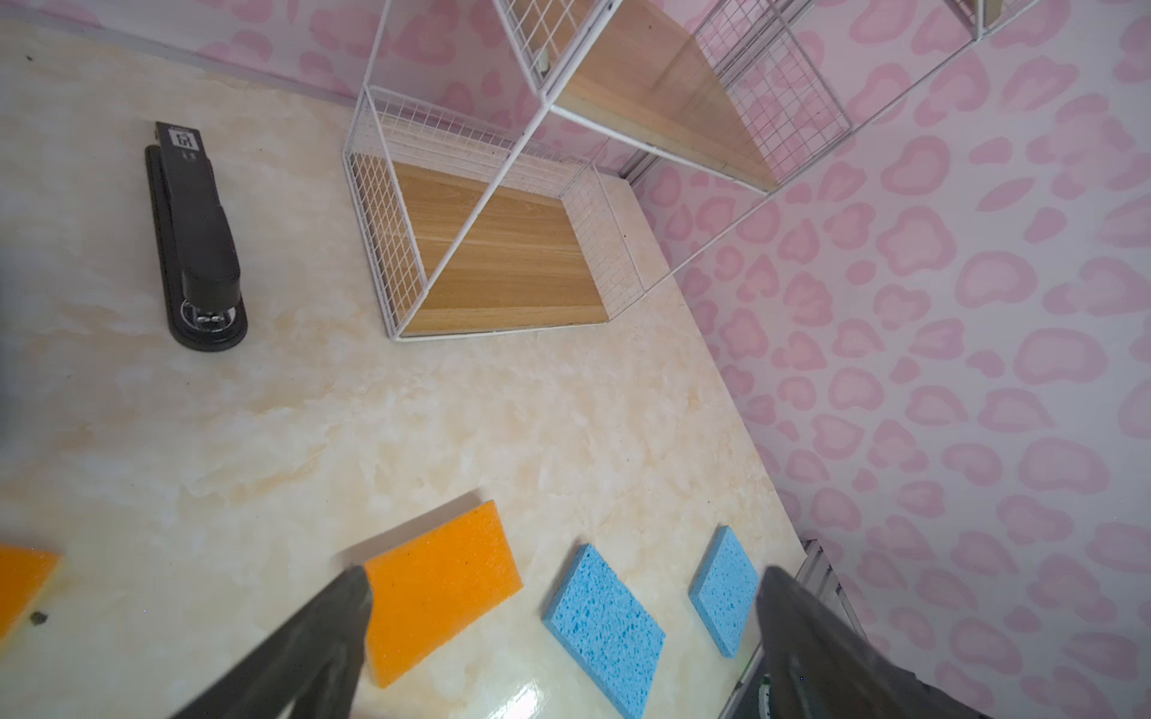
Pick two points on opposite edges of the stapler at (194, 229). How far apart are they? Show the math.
Real size ≈ 15.4 cm
Endpoints: (179, 126), (212, 351)
Apparent size = √((212 - 179)² + (351 - 126)²) = 227 px
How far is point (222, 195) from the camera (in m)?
0.322
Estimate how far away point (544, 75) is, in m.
0.203
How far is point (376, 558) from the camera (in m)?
0.275
